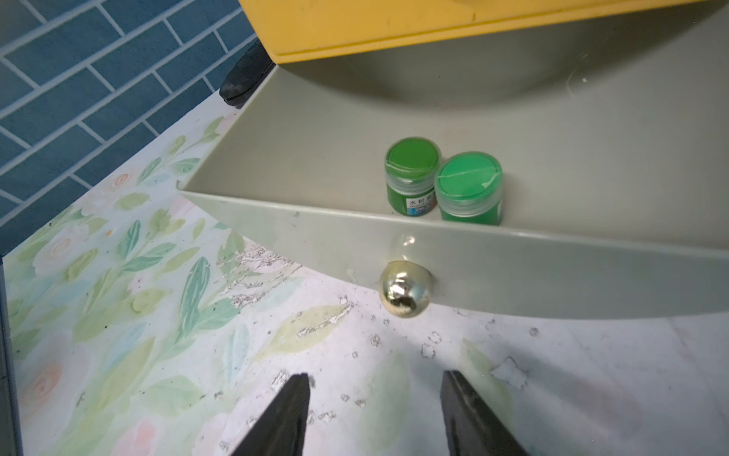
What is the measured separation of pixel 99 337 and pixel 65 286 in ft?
0.321

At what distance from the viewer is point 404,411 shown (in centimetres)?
13.5

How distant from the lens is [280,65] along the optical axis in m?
0.167

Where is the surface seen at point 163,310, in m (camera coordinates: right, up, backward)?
(-0.169, -0.057, -0.212)

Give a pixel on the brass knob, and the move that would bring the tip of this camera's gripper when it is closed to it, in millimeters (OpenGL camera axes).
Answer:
(404, 292), offset (14, 30, -6)

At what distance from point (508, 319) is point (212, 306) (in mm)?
209

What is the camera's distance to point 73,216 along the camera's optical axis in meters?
0.326

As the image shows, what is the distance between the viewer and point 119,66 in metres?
0.380

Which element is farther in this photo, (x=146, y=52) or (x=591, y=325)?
(x=146, y=52)

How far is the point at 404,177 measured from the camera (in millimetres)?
150

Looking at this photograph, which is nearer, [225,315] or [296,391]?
[296,391]

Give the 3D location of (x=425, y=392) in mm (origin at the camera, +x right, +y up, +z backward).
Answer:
(31, -78, -137)

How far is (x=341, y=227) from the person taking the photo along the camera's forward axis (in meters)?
0.099

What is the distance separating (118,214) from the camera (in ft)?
0.995

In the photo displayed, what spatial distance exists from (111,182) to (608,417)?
53.5cm

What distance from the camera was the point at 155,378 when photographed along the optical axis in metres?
0.181

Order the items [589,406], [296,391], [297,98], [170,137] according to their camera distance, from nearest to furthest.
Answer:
[296,391] → [589,406] → [297,98] → [170,137]

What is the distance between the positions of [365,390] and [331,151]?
14.8 centimetres
